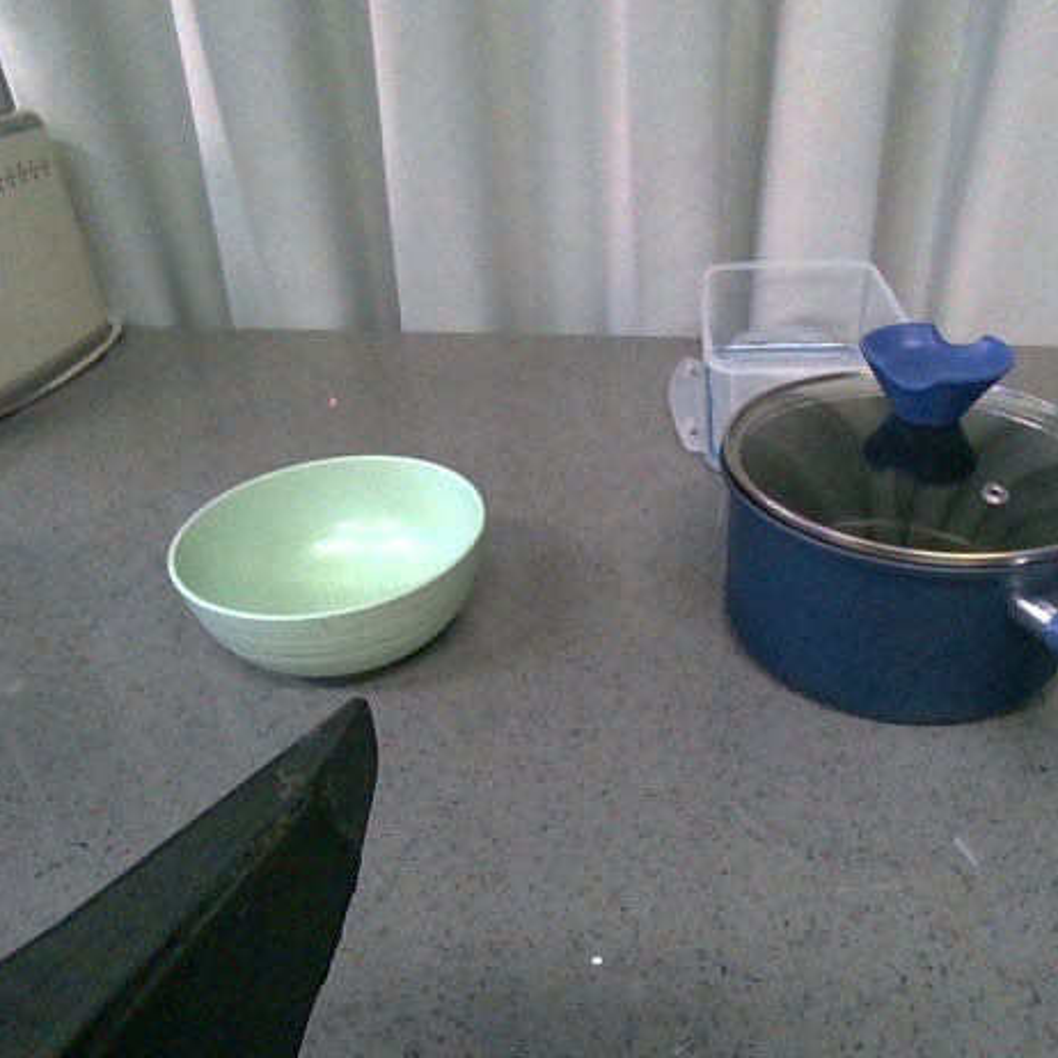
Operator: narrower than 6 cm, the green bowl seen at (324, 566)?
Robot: No.
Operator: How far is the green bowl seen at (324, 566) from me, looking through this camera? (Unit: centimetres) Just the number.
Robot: 44.8
